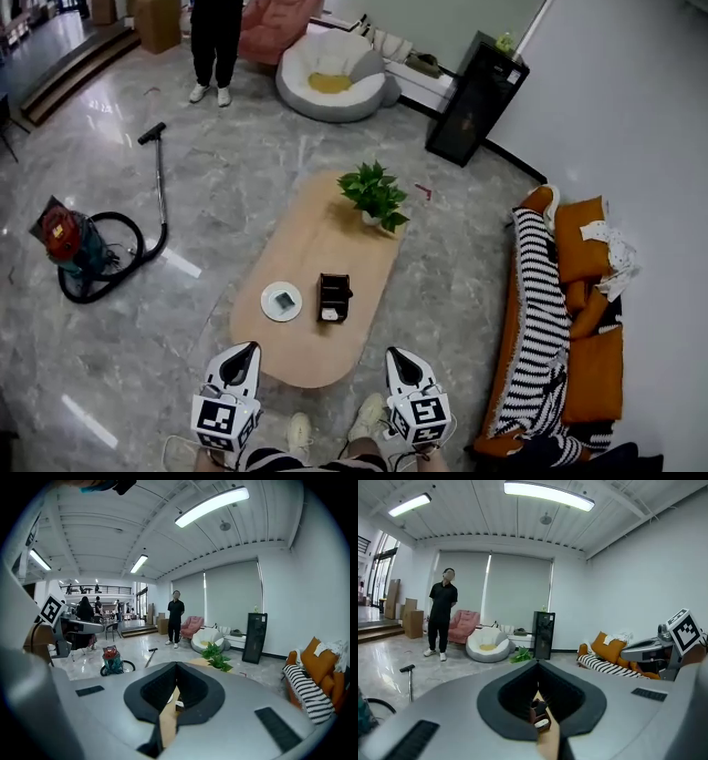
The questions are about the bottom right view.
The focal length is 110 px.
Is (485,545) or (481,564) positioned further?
(481,564)

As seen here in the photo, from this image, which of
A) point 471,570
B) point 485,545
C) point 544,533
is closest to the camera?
point 544,533

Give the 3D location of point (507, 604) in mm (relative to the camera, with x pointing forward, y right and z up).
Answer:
(2720, -675, 418)

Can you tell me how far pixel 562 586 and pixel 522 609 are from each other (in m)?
1.22

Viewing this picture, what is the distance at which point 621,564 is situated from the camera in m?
1.57

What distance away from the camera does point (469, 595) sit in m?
2.57

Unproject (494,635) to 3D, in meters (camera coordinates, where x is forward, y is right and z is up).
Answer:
(2.371, -0.874, -0.363)

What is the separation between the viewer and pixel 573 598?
2748mm

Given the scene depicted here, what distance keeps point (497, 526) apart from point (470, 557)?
117.2 centimetres

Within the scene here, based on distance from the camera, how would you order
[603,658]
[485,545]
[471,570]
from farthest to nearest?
1. [471,570]
2. [485,545]
3. [603,658]

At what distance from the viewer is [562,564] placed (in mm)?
2636

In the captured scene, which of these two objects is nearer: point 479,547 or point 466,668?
point 466,668

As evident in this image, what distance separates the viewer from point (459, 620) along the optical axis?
237.2 centimetres

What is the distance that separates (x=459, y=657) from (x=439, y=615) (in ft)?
2.95

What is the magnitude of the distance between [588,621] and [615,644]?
1.38 m

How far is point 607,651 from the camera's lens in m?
1.47

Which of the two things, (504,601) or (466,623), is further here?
(504,601)

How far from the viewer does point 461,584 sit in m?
2.50

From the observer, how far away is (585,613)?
2.82 m

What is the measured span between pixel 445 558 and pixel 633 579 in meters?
4.64

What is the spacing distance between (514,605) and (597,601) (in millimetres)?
2132

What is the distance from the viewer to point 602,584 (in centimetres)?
218.1

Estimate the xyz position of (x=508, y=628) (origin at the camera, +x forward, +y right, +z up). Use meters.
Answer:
(2.657, -0.629, -0.218)
